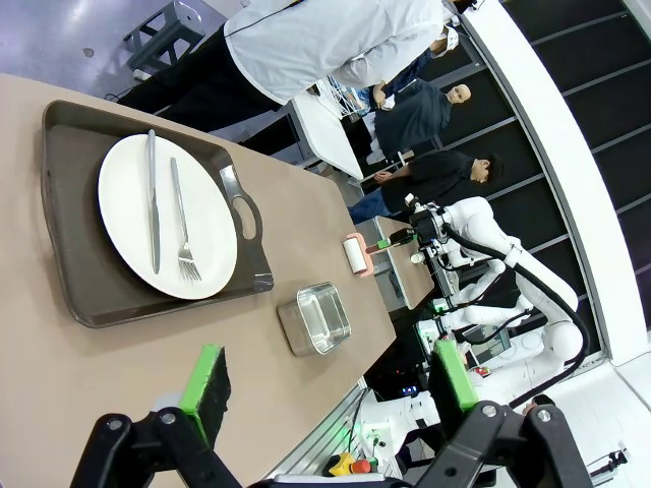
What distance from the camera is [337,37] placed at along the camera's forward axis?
89.5 cm

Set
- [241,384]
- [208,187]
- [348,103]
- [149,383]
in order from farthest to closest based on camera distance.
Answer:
[348,103] → [208,187] → [241,384] → [149,383]

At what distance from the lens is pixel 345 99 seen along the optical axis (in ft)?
6.383

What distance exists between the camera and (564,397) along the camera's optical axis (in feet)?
10.635

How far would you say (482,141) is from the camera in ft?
13.327

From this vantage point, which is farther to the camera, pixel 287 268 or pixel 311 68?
pixel 311 68

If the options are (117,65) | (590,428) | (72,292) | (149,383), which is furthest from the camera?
(590,428)

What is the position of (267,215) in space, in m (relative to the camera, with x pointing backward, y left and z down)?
(-0.770, 0.121, -0.073)

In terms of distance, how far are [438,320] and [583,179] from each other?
289.7 cm

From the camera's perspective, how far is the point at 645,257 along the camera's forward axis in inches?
124.55

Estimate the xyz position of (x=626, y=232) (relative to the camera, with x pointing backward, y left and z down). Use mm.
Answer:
(-3265, -3483, -202)

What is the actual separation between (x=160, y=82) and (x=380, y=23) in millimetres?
747

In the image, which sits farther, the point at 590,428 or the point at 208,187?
the point at 590,428

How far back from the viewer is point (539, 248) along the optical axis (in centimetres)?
391.3

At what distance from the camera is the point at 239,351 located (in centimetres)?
52.9

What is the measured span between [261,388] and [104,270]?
0.970ft

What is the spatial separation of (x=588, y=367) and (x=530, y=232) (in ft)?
6.105

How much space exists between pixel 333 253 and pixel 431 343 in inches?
52.85

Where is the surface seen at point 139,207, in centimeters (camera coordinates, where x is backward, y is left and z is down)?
(-44.1, 24.1, -5.5)

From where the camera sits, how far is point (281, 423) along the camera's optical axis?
21.25 inches

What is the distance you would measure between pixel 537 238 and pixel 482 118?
158.6cm

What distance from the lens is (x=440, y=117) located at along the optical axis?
2730mm

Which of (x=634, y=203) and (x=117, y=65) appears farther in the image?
(x=634, y=203)
